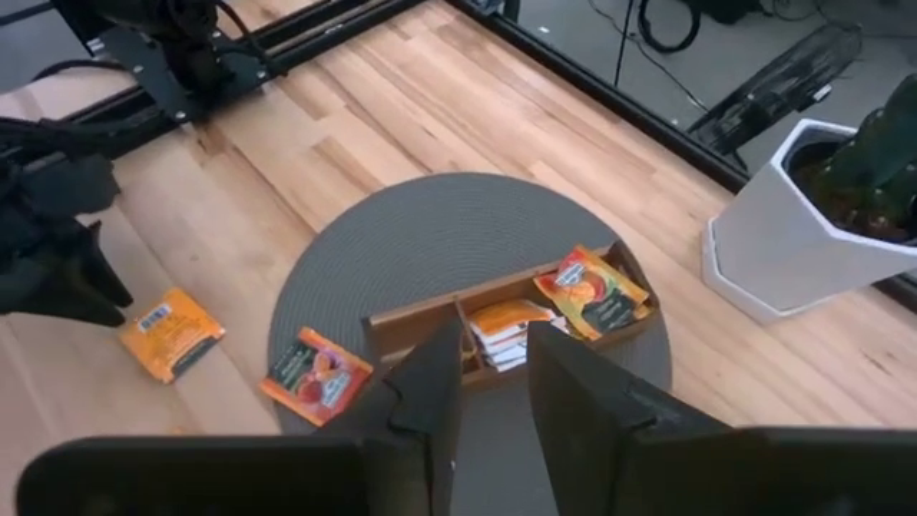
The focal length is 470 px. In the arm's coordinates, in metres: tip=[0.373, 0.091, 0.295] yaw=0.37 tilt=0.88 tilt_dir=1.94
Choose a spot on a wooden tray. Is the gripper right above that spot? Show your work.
Wooden tray: at (399, 328)
Spot straight below the gripper: (465, 472)
Offset right in the picture ≈ -0.057 m
Offset up in the picture ≈ 0.108 m
Picture right, in the arm's axes = (cos(yaw), sin(yaw)) = (cos(0.37), sin(0.37)) = (0.932, 0.362)
Picture up, in the arm's axes = (-sin(yaw), cos(yaw)) = (-0.362, 0.932)
Move = offset right * picture right + offset up * picture up = -0.057 * (0.932, 0.362) + 0.108 * (-0.362, 0.932) = (-0.092, 0.080) m
Target = tip + move = (0.373, 0.091) + (-0.092, 0.080) = (0.281, 0.171) m
Length of the move = sqrt((-0.092)^2 + 0.080^2) = 0.122 m
Lined up (within 0.02 m)? 0.122 >= 0.02, so no
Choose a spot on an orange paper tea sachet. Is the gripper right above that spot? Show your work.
Orange paper tea sachet: at (317, 379)
Spot straight below the gripper: (465, 472)
Offset right in the picture ≈ -0.129 m
Offset up in the picture ≈ 0.073 m
Picture right, in the arm's axes = (cos(yaw), sin(yaw)) = (cos(0.37), sin(0.37)) = (0.932, 0.362)
Picture up, in the arm's axes = (-sin(yaw), cos(yaw)) = (-0.362, 0.932)
Move = offset right * picture right + offset up * picture up = -0.129 * (0.932, 0.362) + 0.073 * (-0.362, 0.932) = (-0.147, 0.021) m
Target = tip + move = (0.373, 0.091) + (-0.147, 0.021) = (0.226, 0.112) m
Length of the move = sqrt((-0.147)^2 + 0.021^2) = 0.148 m
Lined up (within 0.02 m)? 0.148 >= 0.02, so no
